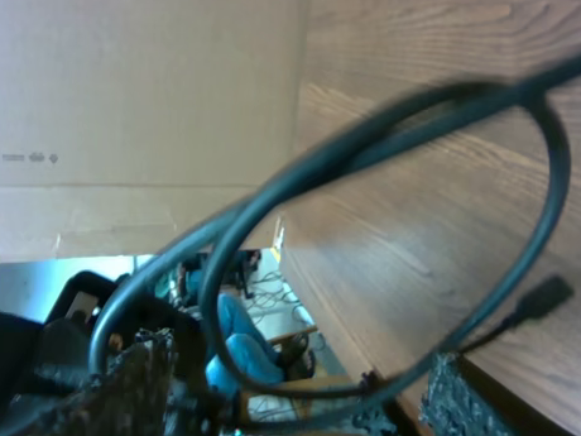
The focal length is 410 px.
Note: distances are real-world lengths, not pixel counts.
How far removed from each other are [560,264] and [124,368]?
36.0cm

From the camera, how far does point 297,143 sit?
822 millimetres

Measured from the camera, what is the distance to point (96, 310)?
0.184m

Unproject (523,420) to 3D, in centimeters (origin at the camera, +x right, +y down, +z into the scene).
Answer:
(3.5, 3.0, 6.0)

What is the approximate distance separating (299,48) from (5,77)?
1.596ft

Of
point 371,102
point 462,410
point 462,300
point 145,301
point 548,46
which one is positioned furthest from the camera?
point 371,102

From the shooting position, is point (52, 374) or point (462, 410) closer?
point (462, 410)

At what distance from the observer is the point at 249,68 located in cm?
75.8

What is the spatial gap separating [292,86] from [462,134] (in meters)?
0.449

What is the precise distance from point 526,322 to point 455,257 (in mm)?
99

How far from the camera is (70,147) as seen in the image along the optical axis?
694 mm

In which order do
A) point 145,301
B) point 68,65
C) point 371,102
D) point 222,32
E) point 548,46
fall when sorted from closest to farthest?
point 145,301, point 548,46, point 371,102, point 68,65, point 222,32

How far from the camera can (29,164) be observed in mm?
679

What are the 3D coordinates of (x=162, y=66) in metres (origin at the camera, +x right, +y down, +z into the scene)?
(-0.219, -0.259, 0.704)

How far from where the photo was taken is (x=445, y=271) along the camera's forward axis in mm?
454

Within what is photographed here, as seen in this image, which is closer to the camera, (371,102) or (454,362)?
(454,362)

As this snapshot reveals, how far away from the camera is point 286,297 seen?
2.965 meters

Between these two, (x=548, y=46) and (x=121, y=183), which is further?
(x=121, y=183)

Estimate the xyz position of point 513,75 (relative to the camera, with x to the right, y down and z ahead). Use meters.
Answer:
(0.203, -0.130, 0.363)

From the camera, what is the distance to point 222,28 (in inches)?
28.23

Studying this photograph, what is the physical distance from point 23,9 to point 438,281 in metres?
0.692

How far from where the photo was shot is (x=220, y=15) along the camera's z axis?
70.8cm

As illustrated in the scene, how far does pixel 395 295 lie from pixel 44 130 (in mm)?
605
